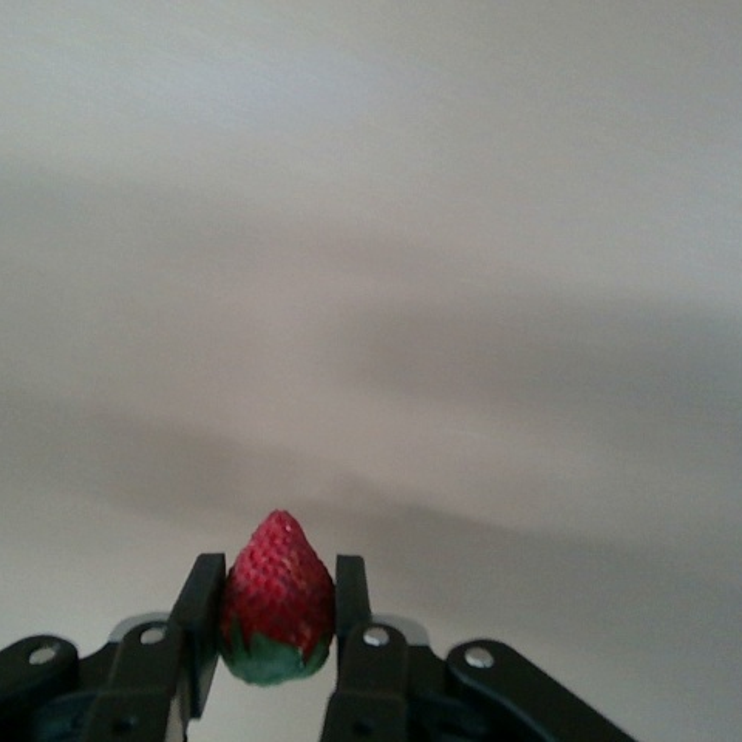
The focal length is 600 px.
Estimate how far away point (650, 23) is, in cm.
16.2
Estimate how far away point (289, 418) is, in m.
0.211
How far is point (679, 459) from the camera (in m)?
0.193
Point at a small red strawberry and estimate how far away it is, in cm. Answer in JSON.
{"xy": [279, 595], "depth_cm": 12.9}
